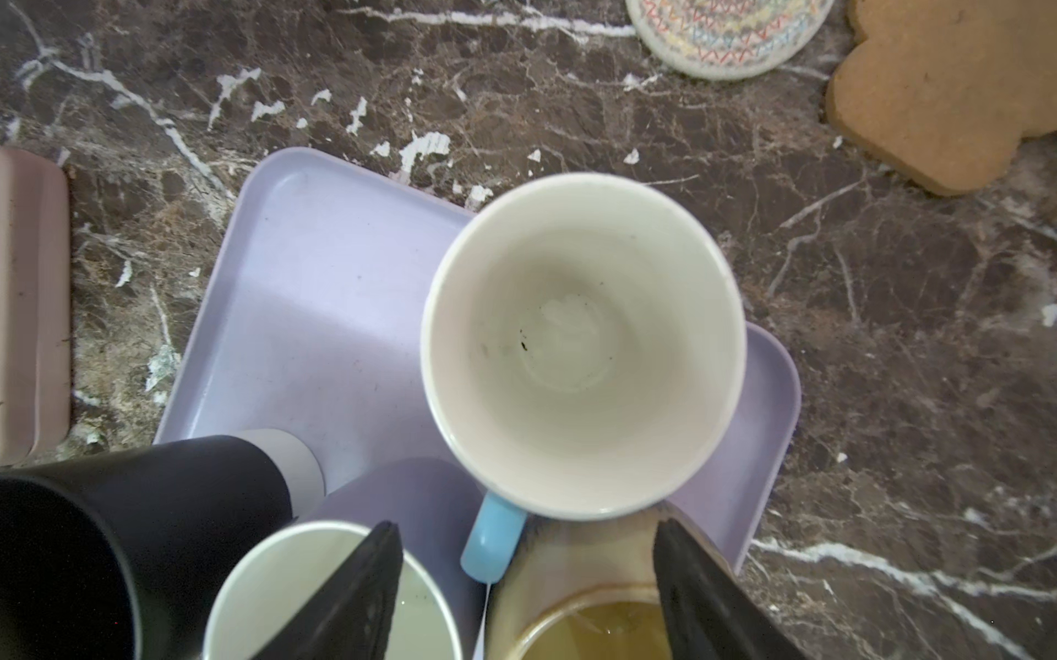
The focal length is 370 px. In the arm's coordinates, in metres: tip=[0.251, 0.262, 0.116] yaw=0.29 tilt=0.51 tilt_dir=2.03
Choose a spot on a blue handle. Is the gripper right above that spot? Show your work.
Blue handle: pixel (491, 537)
Going straight down, the gripper lands at: (524, 518)
Gap right in the image ≈ -0.010 m
Gap up in the image ≈ -0.005 m
Image right, in the arm's axes = (cos(yaw), sin(yaw)) = (cos(0.29), sin(0.29)) = (0.958, 0.286)
Image up, in the arm's axes = (-sin(yaw), cos(yaw)) = (-0.286, 0.958)
Move = gap right × image right + gap up × image up = -0.010 × (0.958, 0.286) + (-0.005) × (-0.286, 0.958) = (-0.008, -0.008) m
New position = tip + move = (0.251, 0.262) + (-0.008, -0.008) = (0.243, 0.254) m
Length of the move = √((-0.008)² + (-0.008)²) = 0.011 m
Lined up (within 0.02 m)? 0.011 < 0.02, so yes
